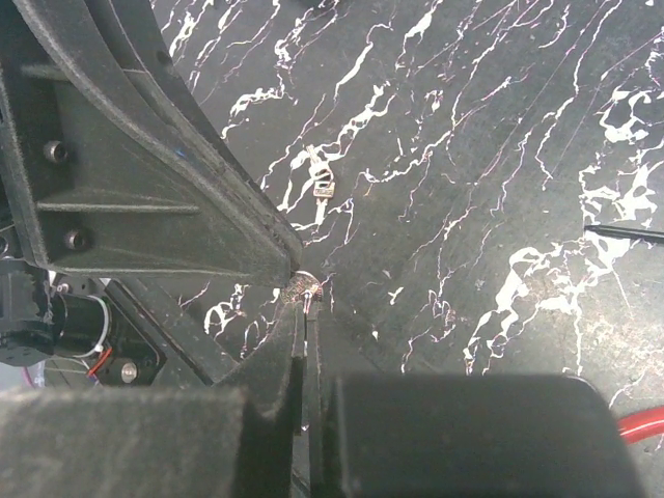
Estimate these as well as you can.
depth reading for the spot at (x=505, y=22) ... 37.7 cm.
range to the spot at (x=84, y=299) ... 44.9 cm.
camera distance the spot at (x=657, y=111) minus the spot at (x=177, y=394) ... 28.3 cm.
sensor-to-spot at (x=73, y=43) distance ... 11.6 cm.
